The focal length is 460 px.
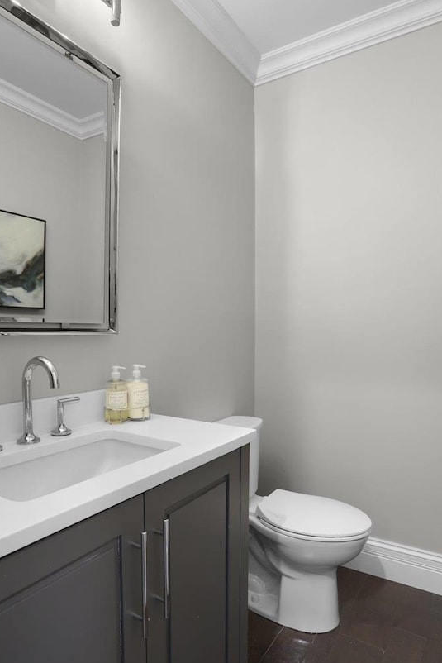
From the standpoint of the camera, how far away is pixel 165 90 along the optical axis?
182 cm

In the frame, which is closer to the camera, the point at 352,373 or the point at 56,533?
the point at 56,533

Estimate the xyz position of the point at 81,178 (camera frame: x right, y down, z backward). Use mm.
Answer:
(-446, -488, -1447)

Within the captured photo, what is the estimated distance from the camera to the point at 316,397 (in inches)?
92.0

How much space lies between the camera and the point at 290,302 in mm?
2407

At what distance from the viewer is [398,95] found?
207cm

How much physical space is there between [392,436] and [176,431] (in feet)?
3.99

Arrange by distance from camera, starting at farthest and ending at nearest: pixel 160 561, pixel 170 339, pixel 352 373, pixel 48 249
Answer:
pixel 352 373 > pixel 170 339 > pixel 48 249 > pixel 160 561

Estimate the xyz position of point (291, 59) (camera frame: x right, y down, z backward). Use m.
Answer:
(0.37, -1.43, -2.33)

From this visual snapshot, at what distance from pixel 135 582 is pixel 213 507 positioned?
309mm

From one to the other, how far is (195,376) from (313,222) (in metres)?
1.01

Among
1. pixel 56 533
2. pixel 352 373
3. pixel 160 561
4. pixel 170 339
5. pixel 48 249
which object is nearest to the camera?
pixel 56 533

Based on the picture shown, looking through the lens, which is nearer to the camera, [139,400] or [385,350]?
[139,400]

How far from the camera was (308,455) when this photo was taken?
2365mm

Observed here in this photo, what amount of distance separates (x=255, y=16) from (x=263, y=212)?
0.92 metres

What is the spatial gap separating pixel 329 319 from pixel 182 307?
2.63 ft

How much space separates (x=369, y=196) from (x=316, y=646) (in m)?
1.89

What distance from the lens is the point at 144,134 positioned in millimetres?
1721

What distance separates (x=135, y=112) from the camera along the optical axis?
1.68 m

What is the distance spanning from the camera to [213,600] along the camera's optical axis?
1251 mm

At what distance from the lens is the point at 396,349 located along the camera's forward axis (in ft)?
6.95

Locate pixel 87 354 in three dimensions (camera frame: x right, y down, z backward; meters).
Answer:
(-0.44, 0.07, -1.51)

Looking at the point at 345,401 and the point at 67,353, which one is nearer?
the point at 67,353
